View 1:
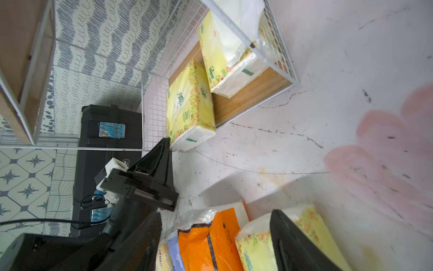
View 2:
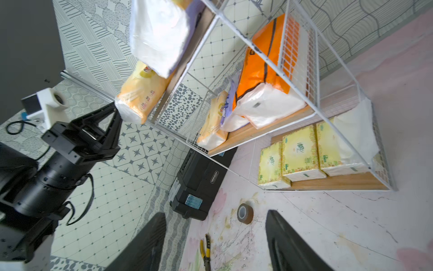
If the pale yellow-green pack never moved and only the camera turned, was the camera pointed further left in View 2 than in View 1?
Yes
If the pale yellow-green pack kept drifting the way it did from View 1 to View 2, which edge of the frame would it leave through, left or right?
Right
